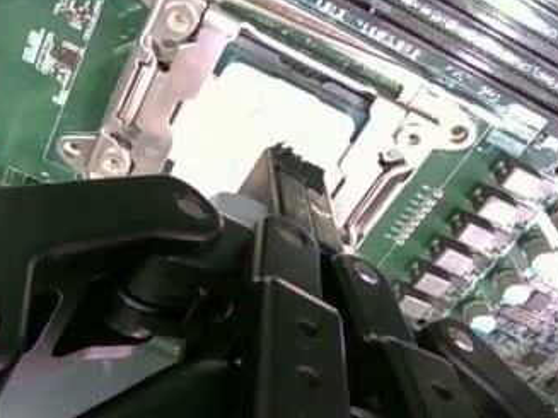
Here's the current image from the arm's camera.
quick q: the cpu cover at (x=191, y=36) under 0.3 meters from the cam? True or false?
true
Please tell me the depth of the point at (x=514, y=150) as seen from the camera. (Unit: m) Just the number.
0.194
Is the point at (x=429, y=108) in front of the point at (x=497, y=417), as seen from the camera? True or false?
false
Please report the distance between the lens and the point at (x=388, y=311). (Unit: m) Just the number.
0.119
